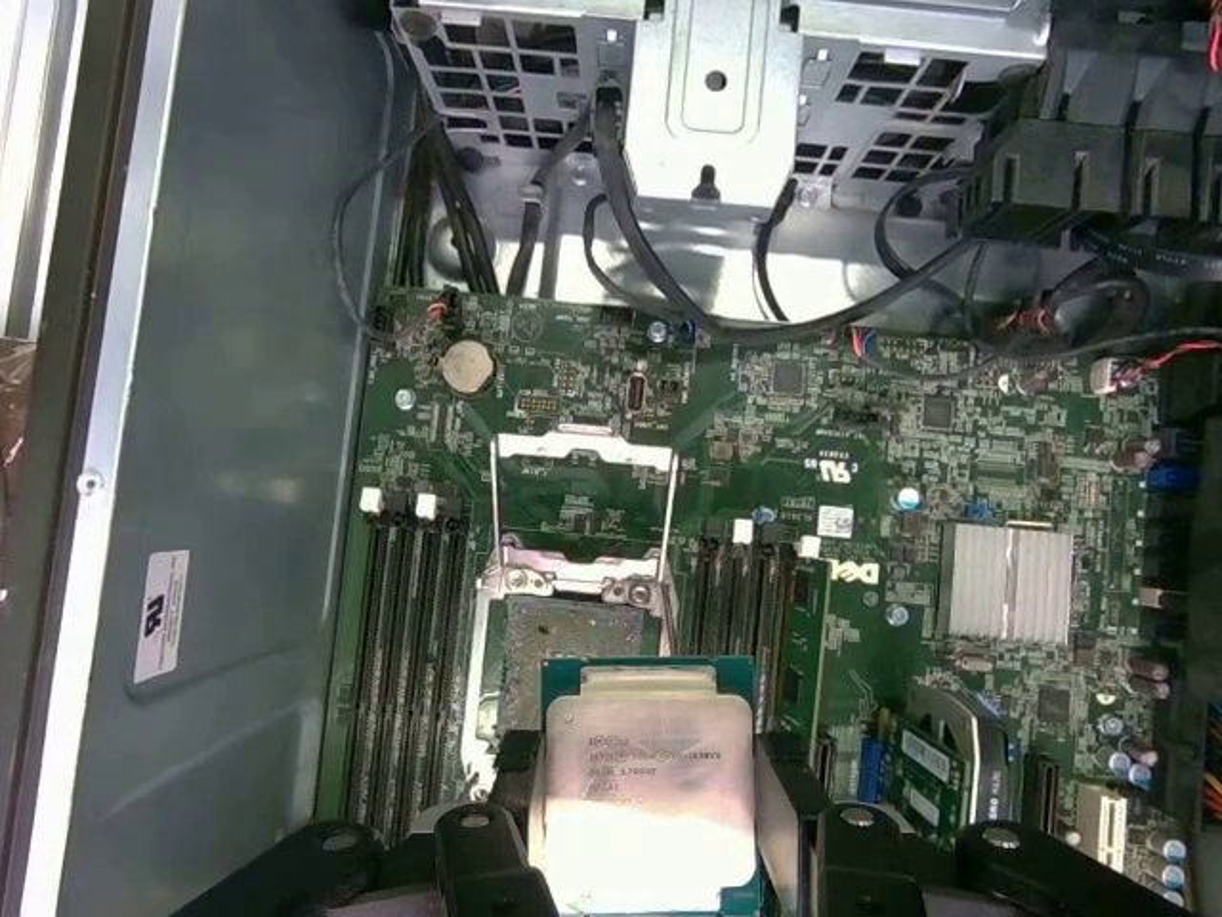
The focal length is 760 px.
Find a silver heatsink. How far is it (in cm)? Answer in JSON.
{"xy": [1007, 577], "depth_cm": 27.5}
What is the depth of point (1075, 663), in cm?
28.0
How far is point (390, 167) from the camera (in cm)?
29.9
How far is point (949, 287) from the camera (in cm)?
29.2
